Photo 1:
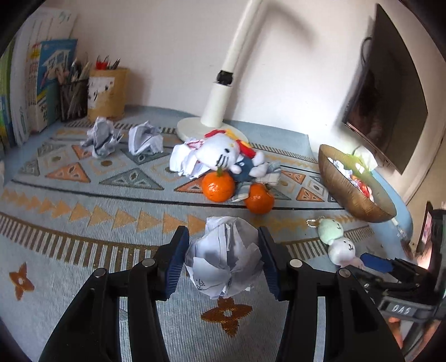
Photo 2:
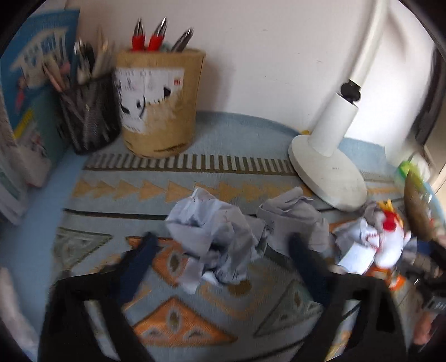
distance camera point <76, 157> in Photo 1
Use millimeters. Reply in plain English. The range from the camera to point <76, 157> in Photo 1 is 188 mm.
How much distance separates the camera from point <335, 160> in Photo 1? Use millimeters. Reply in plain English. Point <335, 160> in Photo 1 has a depth from the camera of 389 mm.
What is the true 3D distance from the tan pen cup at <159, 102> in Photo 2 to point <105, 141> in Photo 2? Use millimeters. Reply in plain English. The distance from the tan pen cup at <159, 102> in Photo 2 to point <105, 141> in Photo 2 is 106 mm.
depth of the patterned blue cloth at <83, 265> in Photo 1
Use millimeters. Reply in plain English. Along the camera's viewing axis, the patterned blue cloth at <83, 265> in Photo 1 is 100 mm out.
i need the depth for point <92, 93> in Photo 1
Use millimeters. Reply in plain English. Seen from the camera, point <92, 93> in Photo 1 lies at a depth of 234 mm.
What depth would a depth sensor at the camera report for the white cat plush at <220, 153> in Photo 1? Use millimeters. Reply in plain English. The white cat plush at <220, 153> in Photo 1 appears at a camera distance of 196 mm.
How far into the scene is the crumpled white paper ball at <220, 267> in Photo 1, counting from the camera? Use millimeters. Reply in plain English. Judging by eye, the crumpled white paper ball at <220, 267> in Photo 1 is 87 mm from the camera.
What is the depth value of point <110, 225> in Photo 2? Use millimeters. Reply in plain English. Looking through the camera, point <110, 225> in Photo 2 is about 125 mm away.
